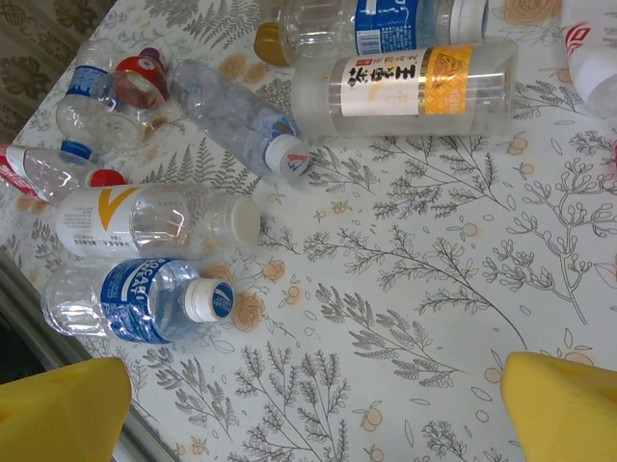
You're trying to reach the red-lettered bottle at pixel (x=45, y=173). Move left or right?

Left.

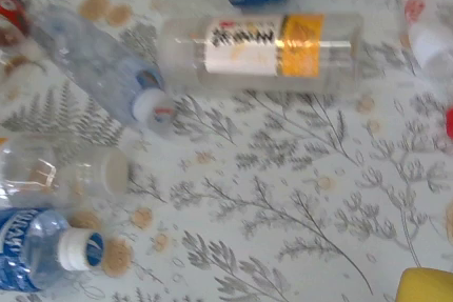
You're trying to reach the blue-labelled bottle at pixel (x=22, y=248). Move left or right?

Left.

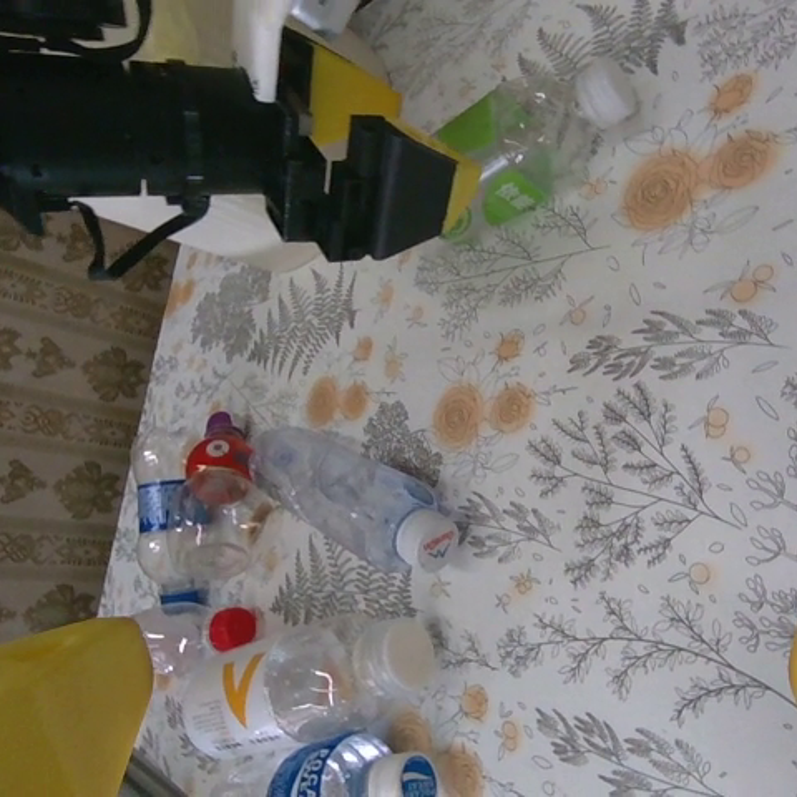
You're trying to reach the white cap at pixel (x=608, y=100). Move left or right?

Right.

